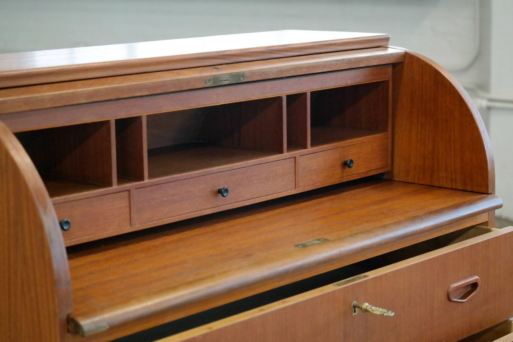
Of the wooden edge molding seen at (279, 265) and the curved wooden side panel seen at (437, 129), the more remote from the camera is the curved wooden side panel.
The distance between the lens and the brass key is 1.49 m.
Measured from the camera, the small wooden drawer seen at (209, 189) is 1.61 m away.
